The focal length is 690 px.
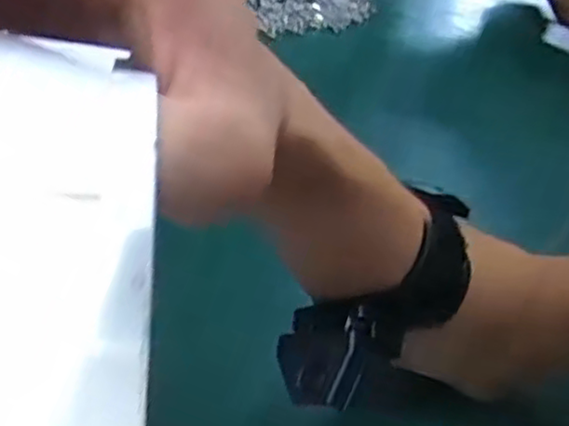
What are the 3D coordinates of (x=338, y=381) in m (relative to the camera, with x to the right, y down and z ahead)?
(0.020, 0.064, 0.264)

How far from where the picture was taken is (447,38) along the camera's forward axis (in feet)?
2.178

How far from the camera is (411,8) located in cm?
64.8

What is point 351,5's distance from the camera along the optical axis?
63.3 cm

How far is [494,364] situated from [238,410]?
131mm

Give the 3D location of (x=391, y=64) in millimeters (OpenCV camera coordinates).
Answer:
(97, -139, 679)

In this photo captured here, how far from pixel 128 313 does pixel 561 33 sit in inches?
23.00

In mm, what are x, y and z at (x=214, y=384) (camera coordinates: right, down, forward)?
(-38, 92, 364)

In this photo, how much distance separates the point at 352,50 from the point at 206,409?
397 mm

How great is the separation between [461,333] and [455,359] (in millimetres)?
20

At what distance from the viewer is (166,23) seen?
0.134 meters

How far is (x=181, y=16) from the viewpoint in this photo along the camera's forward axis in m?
0.134

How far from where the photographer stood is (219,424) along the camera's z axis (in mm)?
366

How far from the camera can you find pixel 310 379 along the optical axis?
0.265 m

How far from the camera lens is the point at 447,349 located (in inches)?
13.40

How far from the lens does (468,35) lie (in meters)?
0.666
